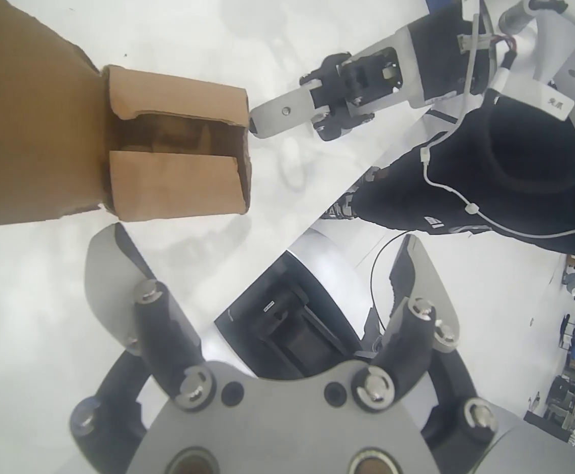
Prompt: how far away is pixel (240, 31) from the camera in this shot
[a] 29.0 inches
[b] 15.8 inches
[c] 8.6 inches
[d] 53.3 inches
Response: [c]

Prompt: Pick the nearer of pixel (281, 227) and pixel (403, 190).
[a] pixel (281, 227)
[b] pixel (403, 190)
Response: [a]

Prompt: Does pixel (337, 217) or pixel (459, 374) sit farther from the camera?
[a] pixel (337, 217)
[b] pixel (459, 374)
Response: [a]

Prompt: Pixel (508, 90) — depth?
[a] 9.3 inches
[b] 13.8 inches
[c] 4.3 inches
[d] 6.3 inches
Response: [c]

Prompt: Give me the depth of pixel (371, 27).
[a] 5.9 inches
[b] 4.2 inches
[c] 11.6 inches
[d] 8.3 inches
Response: [c]

